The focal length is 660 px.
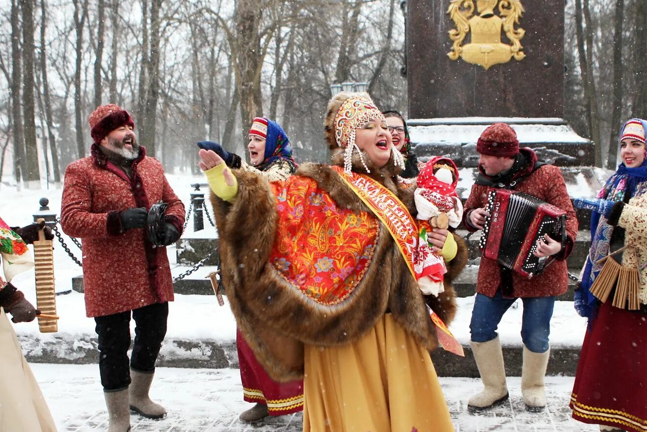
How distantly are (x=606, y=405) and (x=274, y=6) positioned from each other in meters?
16.2

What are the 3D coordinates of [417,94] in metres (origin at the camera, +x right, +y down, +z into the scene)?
(1.16, -1.48, 8.07)

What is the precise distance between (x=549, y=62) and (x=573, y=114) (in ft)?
66.8

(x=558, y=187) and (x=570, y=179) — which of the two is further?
(x=570, y=179)

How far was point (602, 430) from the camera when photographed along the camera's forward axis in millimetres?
3537

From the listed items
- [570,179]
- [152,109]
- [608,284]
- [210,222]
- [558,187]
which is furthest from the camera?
[152,109]

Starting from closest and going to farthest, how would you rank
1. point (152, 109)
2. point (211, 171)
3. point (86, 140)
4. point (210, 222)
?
1. point (211, 171)
2. point (210, 222)
3. point (152, 109)
4. point (86, 140)

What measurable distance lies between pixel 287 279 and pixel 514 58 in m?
6.00

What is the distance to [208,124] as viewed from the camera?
31237 mm

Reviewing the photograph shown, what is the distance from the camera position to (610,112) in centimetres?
2768

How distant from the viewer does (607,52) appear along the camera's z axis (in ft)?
91.2

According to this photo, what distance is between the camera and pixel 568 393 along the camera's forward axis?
4568 mm

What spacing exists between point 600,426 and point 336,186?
7.41 ft

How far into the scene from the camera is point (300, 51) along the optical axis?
25.6 metres

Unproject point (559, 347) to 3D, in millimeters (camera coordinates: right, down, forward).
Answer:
(1815, 1013, 4950)

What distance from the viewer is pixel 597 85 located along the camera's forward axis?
29.0 meters

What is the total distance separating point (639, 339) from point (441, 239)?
1264 mm

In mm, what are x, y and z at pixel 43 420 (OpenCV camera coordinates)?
(-1485, 1087, 3596)

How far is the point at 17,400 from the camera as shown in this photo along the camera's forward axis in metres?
3.41

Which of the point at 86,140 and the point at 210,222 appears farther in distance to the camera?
the point at 86,140

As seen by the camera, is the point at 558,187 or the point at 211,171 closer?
the point at 211,171

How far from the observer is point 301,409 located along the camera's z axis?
170 inches

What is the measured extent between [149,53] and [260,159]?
76.9 ft
